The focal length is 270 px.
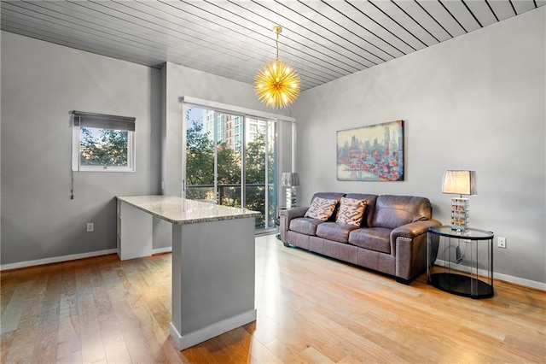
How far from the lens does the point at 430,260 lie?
10.1ft

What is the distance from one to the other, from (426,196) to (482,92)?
4.47ft

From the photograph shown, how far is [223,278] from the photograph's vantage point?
197cm

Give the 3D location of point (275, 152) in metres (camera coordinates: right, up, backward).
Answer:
(0.04, 0.58, -5.35)

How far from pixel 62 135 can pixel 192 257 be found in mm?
2969

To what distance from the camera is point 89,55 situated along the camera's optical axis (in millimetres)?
3654

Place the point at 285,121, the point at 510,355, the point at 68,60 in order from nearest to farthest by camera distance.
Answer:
the point at 510,355, the point at 68,60, the point at 285,121

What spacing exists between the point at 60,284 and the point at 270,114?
3969 mm

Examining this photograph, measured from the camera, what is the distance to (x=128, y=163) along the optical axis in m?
4.04

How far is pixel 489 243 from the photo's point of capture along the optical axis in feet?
9.82

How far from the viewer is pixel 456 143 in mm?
3291

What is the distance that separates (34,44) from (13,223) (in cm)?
220

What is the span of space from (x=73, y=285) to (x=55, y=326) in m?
0.86

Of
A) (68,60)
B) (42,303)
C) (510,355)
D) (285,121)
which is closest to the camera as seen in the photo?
(510,355)

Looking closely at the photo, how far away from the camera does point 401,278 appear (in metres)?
2.86

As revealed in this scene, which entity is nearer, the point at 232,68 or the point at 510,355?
the point at 510,355

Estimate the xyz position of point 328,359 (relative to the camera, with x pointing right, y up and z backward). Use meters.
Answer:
(0.35, -1.10, -1.68)

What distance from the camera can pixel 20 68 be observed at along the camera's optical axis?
3.23m

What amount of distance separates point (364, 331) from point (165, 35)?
367 centimetres

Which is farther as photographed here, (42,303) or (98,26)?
(98,26)

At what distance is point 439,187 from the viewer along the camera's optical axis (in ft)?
11.3

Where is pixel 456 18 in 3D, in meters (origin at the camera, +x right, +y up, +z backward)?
(1.95, 1.73, -2.86)
